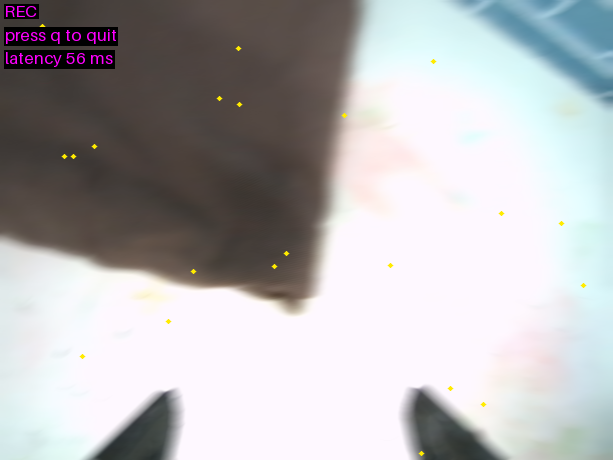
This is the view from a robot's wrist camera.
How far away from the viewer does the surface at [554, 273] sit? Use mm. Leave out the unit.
311
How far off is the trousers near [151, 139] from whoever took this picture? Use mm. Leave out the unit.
149
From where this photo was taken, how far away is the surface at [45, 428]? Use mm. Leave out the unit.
147
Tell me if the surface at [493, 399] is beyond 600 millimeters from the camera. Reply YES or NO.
NO.
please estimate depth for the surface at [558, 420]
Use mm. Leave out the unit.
300
